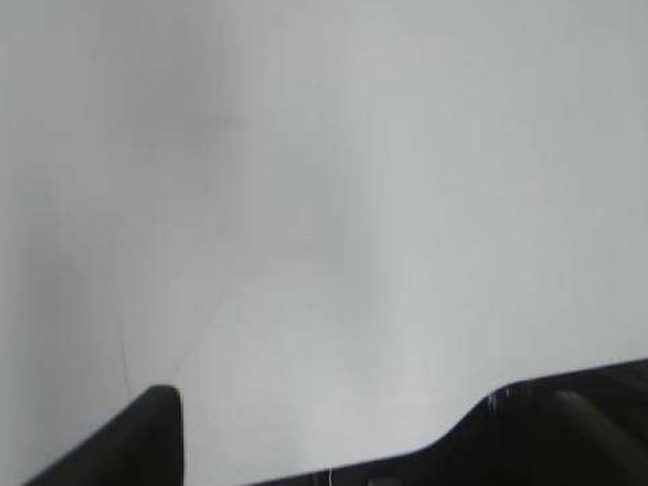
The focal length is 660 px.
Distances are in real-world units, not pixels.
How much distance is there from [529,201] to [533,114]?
46 mm

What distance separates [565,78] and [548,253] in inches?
3.67

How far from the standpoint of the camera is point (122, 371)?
331 mm

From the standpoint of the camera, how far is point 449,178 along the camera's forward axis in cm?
34.1

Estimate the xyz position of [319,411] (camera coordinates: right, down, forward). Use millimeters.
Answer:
(-2, 85, 331)

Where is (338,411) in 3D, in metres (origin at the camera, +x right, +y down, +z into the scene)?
(0.007, 0.085, 0.331)

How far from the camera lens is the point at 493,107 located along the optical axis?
0.343 m

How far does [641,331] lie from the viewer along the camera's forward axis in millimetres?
336

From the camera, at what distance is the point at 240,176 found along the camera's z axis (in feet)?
1.113

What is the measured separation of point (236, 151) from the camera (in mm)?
340

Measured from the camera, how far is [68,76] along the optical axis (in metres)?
0.341

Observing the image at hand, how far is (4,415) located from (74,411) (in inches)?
1.28

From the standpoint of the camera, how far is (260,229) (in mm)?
338

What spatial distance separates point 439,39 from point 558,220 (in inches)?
4.47

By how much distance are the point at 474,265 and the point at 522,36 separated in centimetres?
12.4

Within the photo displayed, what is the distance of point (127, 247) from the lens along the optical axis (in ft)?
1.102

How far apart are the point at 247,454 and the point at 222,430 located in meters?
0.017

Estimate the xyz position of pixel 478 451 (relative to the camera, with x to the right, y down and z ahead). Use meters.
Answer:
(0.077, 0.105, 0.327)
